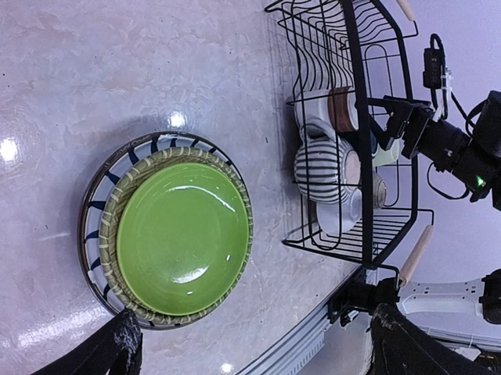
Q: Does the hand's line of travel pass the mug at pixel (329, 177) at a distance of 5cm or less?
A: no
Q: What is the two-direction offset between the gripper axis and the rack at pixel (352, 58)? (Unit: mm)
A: 122mm right and 99mm up
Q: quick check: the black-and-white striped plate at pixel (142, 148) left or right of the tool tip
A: left
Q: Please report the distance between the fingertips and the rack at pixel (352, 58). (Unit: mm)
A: 310mm
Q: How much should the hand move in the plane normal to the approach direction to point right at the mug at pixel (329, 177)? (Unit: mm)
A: 105mm right and 58mm down
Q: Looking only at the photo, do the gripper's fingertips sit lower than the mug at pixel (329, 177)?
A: yes
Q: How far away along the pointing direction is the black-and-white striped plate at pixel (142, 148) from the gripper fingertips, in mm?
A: 166mm
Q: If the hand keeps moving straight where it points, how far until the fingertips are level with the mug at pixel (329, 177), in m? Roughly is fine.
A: 0.27m
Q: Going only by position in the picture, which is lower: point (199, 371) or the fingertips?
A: point (199, 371)
